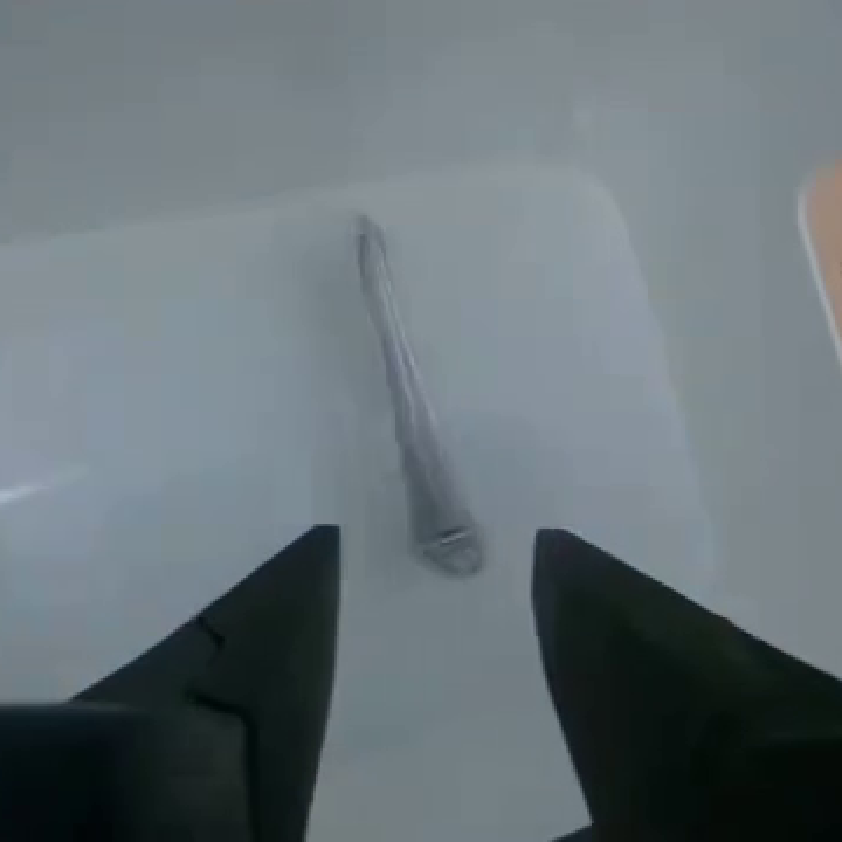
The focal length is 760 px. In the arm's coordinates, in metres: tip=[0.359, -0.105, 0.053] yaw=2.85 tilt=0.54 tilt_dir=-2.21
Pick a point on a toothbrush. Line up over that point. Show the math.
Toothbrush: at (445, 534)
Where the gripper would land: (374, 549)
Gap right in the image ≈ 0.016 m
Gap up in the image ≈ 0.004 m
Image right, in the arm's axes = (cos(yaw), sin(yaw)) = (cos(2.85), sin(2.85)) = (-0.958, 0.287)
Image up, in the arm's axes = (-sin(yaw), cos(yaw)) = (-0.287, -0.958)
Move = gap right · image right + gap up · image up = 0.016 · (-0.958, 0.287) + 0.004 · (-0.287, -0.958) = (-0.016, 0.001) m
Goal = tip + move = (0.359, -0.105) + (-0.016, 0.001) = (0.343, -0.104) m
Length of the move = √((-0.016)² + 0.001²) = 0.016 m
Already lined up (within 0.02 m)? 0.016 < 0.02, so yes
